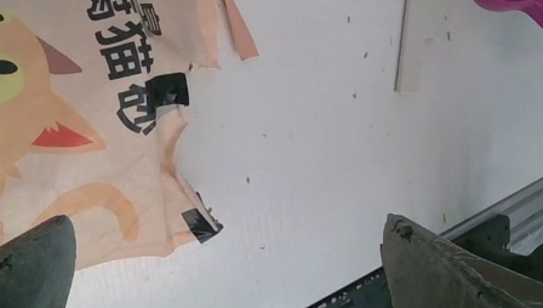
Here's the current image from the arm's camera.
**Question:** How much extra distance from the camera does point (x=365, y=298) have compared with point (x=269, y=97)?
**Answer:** roughly 97 millimeters

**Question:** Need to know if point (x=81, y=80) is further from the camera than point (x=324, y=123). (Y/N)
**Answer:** N

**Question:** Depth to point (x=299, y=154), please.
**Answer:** roughly 428 millimeters

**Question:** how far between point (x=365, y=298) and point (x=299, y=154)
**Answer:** roughly 168 millimeters

